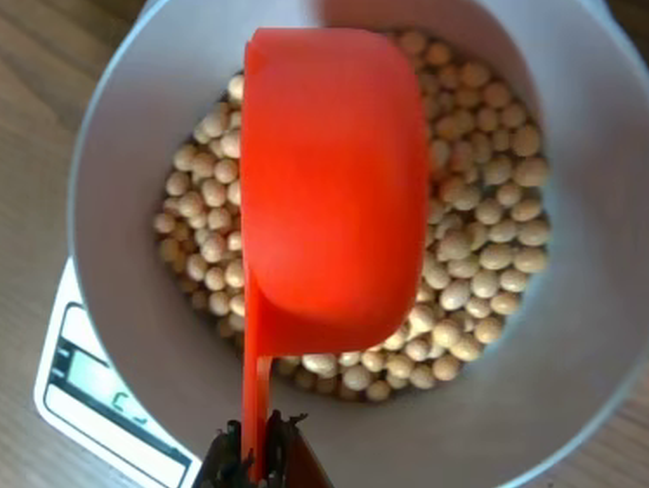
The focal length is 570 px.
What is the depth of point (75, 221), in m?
0.129
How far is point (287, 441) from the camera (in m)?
0.082
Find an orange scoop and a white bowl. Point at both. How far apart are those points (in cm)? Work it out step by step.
Orange scoop: at (335, 157), depth: about 8.5 cm
White bowl: at (443, 448), depth: about 12.6 cm
Gap in the image plane: about 6.5 cm
Depth gap = 12.6 - 8.5 = 4.1 cm
Distance = sqrt(gap in the image plane^2 + depth gap^2) = sqrt(6.5^2 + 4.1^2) = 7.7 cm
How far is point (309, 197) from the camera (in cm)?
8.5
